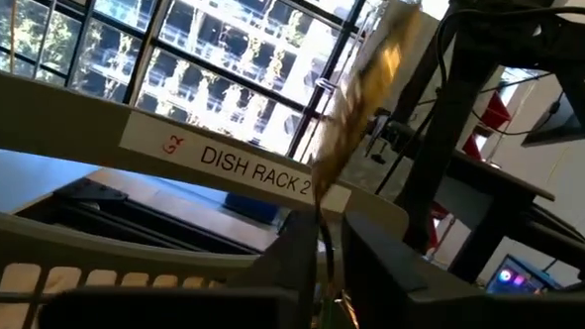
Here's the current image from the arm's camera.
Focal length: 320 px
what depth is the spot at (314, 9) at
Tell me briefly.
Maybe 256 centimeters.
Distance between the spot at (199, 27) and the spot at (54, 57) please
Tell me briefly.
Roughly 115 centimeters in a straight line.
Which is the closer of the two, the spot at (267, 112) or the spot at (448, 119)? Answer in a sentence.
It's the spot at (448, 119).
